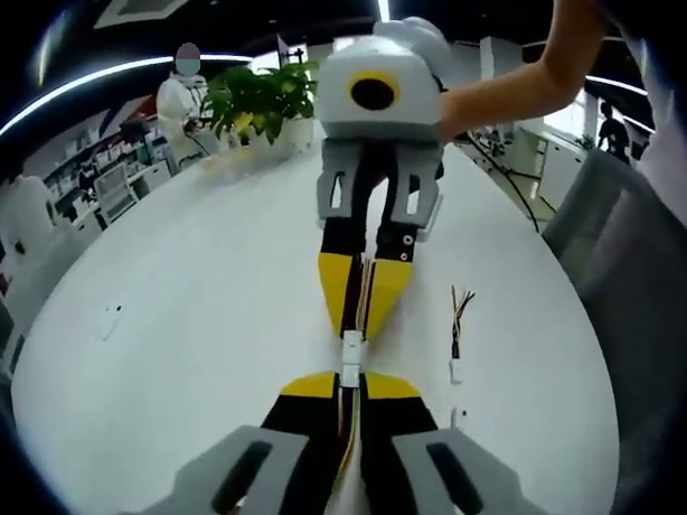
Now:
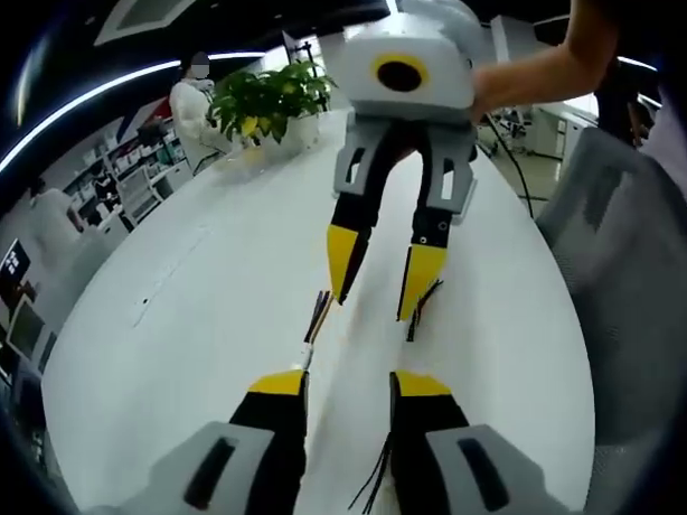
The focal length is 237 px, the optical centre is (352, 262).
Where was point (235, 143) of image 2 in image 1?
[223, 143]
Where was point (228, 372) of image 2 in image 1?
[230, 407]
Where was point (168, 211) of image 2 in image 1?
[144, 212]
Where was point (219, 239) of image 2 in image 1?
[204, 242]
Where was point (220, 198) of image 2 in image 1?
[204, 199]
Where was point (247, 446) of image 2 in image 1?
on the gripper
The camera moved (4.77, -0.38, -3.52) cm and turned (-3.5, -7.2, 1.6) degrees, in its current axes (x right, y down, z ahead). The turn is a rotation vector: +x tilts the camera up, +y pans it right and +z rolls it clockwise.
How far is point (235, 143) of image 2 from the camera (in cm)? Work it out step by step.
Same point in image 1: (223, 143)
Lens distortion: too large to triangulate
Depth by eye: about 66.2 cm
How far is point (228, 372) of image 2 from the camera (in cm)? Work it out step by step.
Same point in image 1: (230, 407)
Lens distortion: too large to triangulate
Depth by eye: about 18.3 cm
